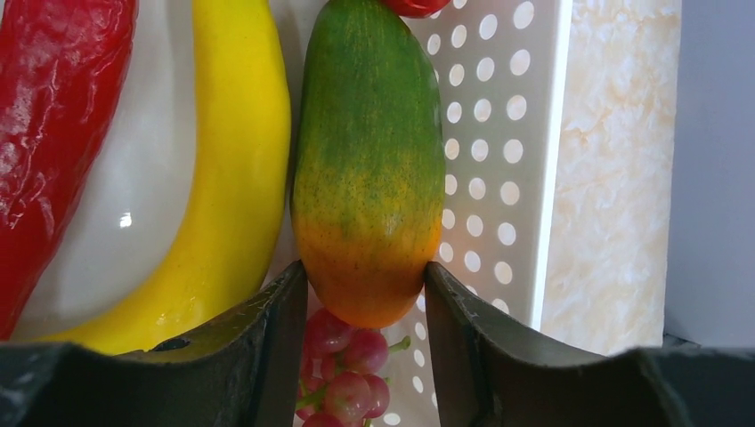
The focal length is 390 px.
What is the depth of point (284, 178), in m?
0.135
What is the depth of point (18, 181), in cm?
10.6
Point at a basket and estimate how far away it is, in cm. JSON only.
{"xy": [499, 134], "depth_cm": 14.0}
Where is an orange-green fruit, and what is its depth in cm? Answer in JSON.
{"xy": [370, 159], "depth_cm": 12.3}
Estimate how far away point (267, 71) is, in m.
0.125
